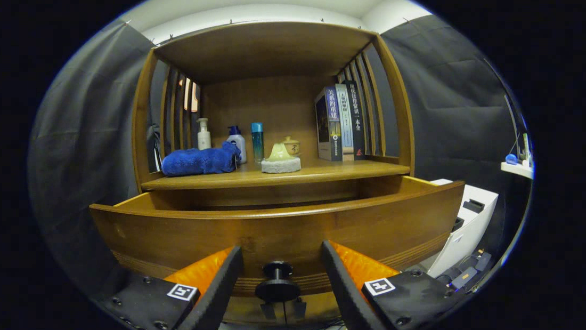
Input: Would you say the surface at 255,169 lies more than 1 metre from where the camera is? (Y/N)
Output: N
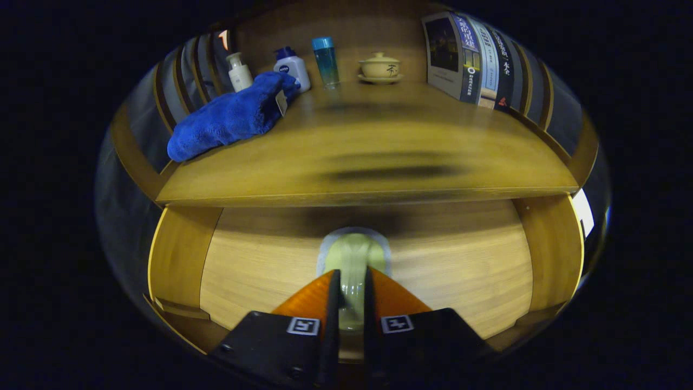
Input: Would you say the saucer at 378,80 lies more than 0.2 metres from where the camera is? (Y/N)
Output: Y
